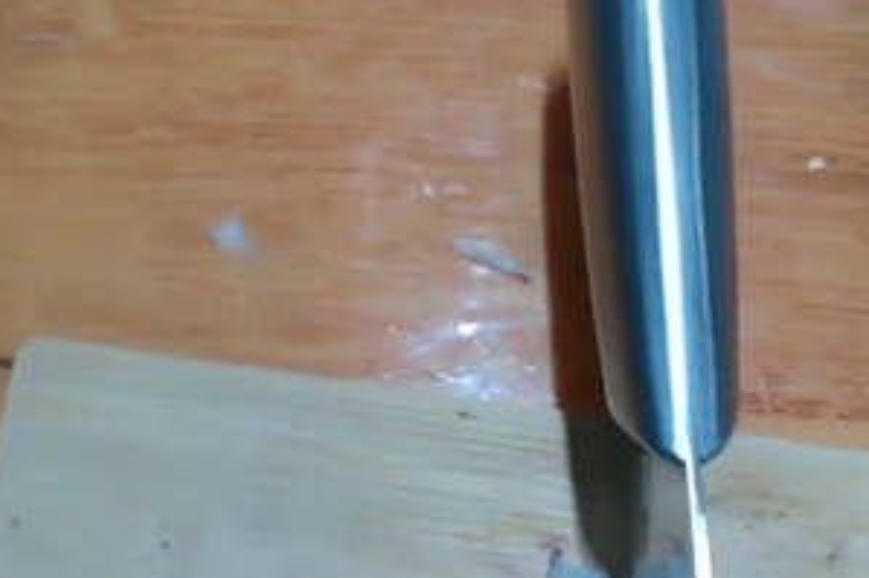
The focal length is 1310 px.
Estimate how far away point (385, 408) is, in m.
0.278
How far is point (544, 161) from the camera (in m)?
0.305
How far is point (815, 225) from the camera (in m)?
0.299
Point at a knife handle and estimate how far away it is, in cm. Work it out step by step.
Position in the image: (652, 137)
Opposite edges: (581, 197), (729, 188)
Apparent size = sqrt((729 - 581)**2 + (197 - 188)**2) = 148 px
Real size ~ 2.1 cm
Depth = focal length * real size / apparent size = 1310 * 2.1 / 148 = 18.6 cm
